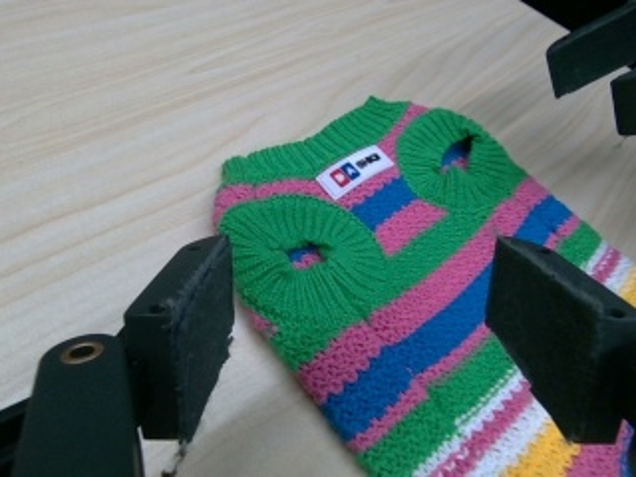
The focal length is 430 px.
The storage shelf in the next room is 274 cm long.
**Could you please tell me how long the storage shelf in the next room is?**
274 cm

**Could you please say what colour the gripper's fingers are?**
The gripper's fingers are black.

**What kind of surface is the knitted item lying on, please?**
A light wood-grain surface.

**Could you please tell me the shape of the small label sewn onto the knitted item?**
The label is rectangular.

**which one closer to camera, the white label at pixel (352,171) or the point at (477,96)? Use a full sentence.**
Between the white label at pixel (352,171) and the point at (477,96), the one more in the foreground is the white label at pixel (352,171).

